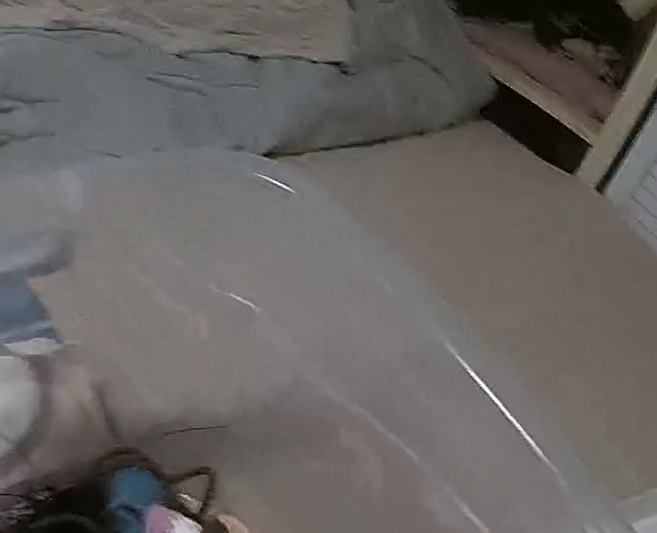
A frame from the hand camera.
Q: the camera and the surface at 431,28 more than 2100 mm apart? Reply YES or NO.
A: NO
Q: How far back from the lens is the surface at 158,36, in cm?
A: ~64 cm
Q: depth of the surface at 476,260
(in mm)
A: ~664 mm
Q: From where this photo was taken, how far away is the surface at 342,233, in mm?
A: ~212 mm
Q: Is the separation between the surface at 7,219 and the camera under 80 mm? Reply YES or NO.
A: NO
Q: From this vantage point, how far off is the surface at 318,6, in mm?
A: ~740 mm
